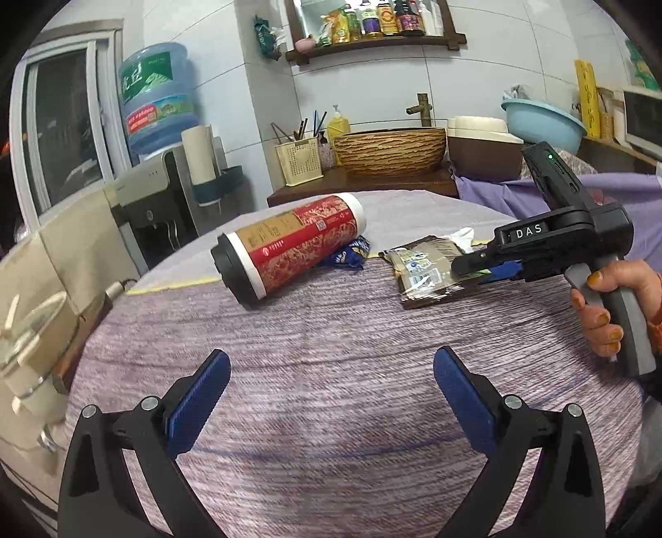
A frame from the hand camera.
Question: Compared with the spot at pixel (260, 166), is the spot at pixel (286, 313) farther from the camera?
[a] Yes [b] No
Answer: [b]

Question: Can you tell how far the spot at pixel (529, 327) is from the camera?
[a] 70 mm [b] 115 mm [c] 189 mm [d] 310 mm
Answer: [c]

Question: Which is nearest the camera out of the spot at pixel (268, 119) and the spot at pixel (466, 262)?
[a] the spot at pixel (268, 119) [b] the spot at pixel (466, 262)
Answer: [b]

Question: What's the depth of the spot at pixel (213, 397) in this frame?
[a] 23 mm [b] 89 mm [c] 45 mm [d] 176 mm
Answer: [b]

Question: Quick one: depth of the spot at pixel (185, 168)?
[a] 4869 mm [b] 2401 mm [c] 1184 mm [d] 584 mm
Answer: [d]

